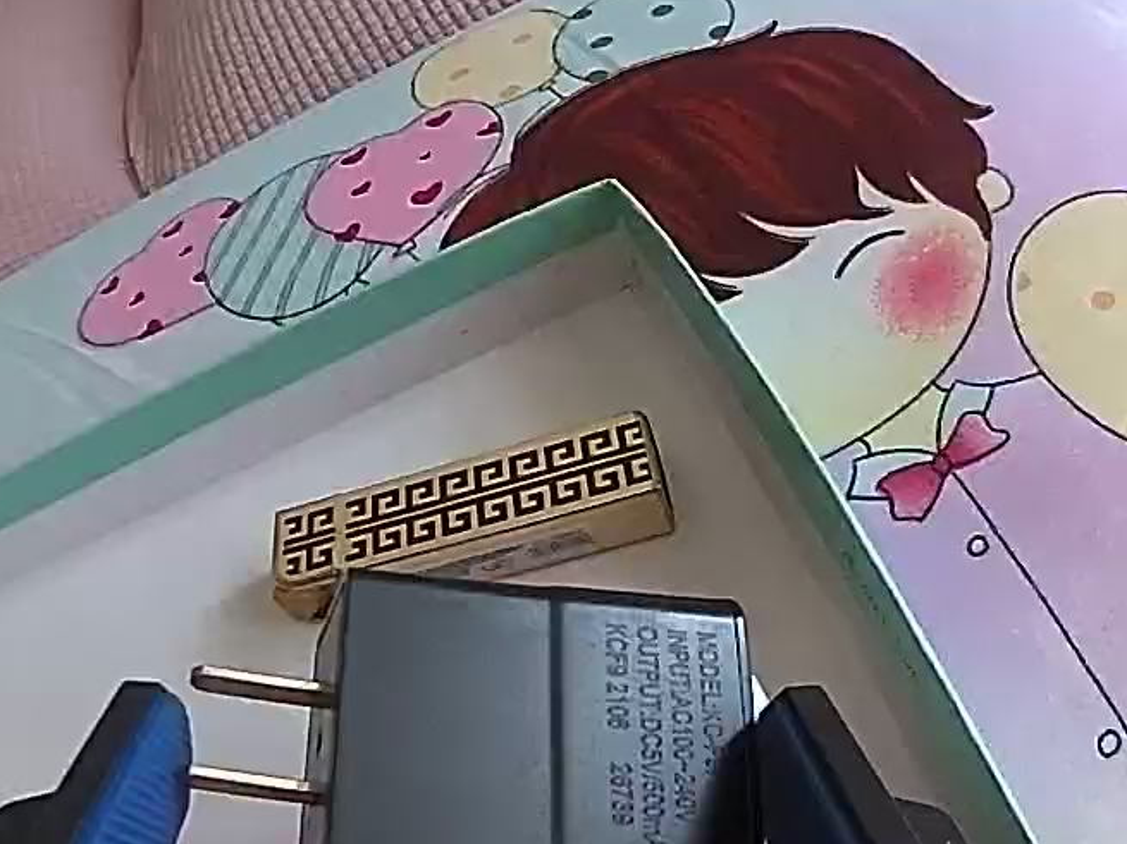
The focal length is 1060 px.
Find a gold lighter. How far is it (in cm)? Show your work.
Location: (578, 492)
Endpoints: (274, 576), (661, 469)
Size in pixels = sqrt((661 - 274)^2 + (576 - 469)^2) = 402 px
Actual size: about 8.0 cm
Distance from the camera = focal length * actual size / size in pixels = 1060 * 8.0 / 402 = 21.1 cm
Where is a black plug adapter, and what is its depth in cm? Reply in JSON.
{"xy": [522, 764], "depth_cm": 10.9}
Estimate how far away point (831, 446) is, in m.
0.197
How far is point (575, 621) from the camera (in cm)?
11.7
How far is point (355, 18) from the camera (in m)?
0.423
